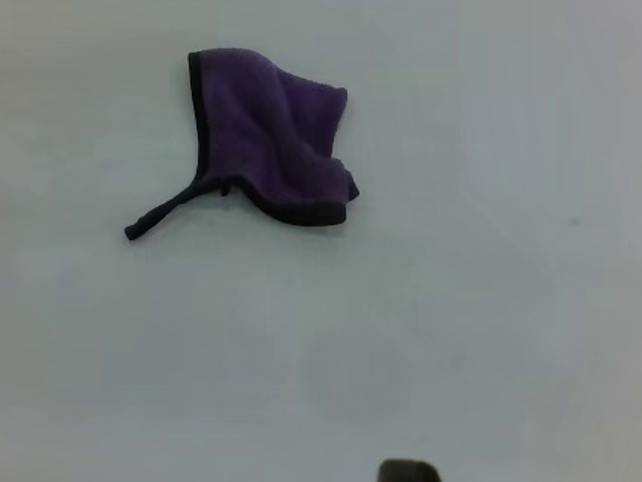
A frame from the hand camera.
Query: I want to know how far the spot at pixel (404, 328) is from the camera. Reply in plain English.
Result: From the lens, the spot at pixel (404, 328) is about 0.524 m away.
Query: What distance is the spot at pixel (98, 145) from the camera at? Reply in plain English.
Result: Along the camera's viewing axis, the spot at pixel (98, 145) is 0.576 m out.
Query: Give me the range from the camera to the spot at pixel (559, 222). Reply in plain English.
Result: The spot at pixel (559, 222) appears at a camera distance of 0.572 m.
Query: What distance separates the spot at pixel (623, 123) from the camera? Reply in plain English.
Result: The photo places the spot at pixel (623, 123) at a depth of 0.618 m.
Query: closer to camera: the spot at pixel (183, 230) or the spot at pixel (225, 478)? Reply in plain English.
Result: Of the spot at pixel (183, 230) and the spot at pixel (225, 478), nearest the camera position is the spot at pixel (225, 478).
